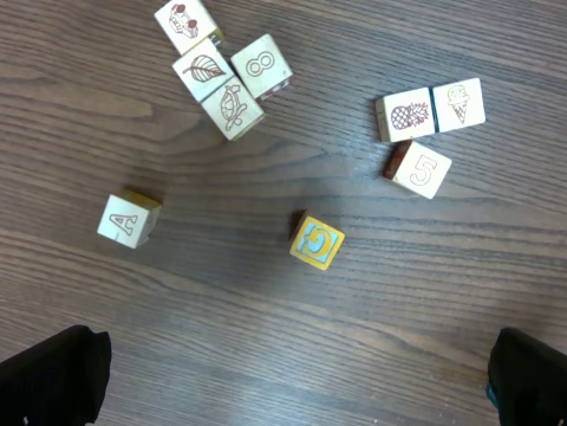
Judge whether pixel (106, 28) lies more than 10 centimeters away from the camera. yep
What distance separates pixel (27, 397) from the camera (cm)? approx. 6.9 centimeters
Please compare pixel (40, 373) and pixel (497, 253) and say which is nearer to the camera. pixel (40, 373)
Could you tell me how far apart pixel (220, 326) and pixel (529, 98) really are (cm)? approx. 28.9 centimeters
the camera and pixel (529, 98) more than 60 centimeters apart? nope
At what distance from the camera does pixel (220, 326) appear (cm)? approx. 31.0 centimeters
